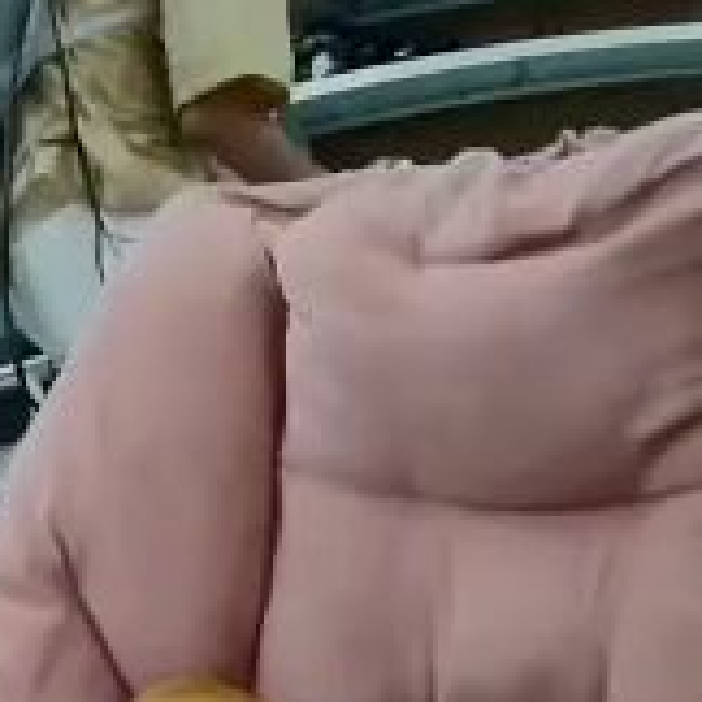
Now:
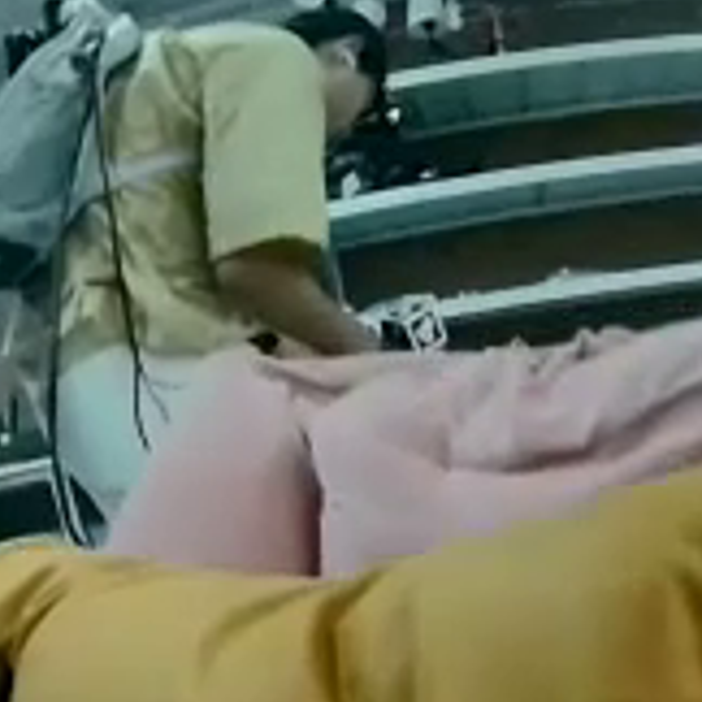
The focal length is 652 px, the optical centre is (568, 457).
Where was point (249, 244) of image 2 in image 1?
[210, 89]
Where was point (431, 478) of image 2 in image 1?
[403, 277]
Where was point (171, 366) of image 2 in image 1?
[129, 221]
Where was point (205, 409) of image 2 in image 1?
[164, 236]
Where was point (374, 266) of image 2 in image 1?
[345, 147]
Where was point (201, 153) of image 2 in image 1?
[158, 4]
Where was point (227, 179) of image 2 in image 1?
[186, 28]
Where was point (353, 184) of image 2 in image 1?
[323, 64]
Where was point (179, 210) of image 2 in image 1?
[136, 63]
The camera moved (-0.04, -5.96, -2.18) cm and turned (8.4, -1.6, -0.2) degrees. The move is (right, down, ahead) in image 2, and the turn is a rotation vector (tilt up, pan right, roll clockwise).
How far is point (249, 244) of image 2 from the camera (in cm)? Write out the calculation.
In image 1: (210, 89)
Lens distortion: too large to triangulate
Estimated depth: about 71.5 cm
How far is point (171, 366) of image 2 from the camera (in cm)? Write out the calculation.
In image 1: (129, 221)
Lens distortion: too large to triangulate
Estimated depth: about 70.9 cm
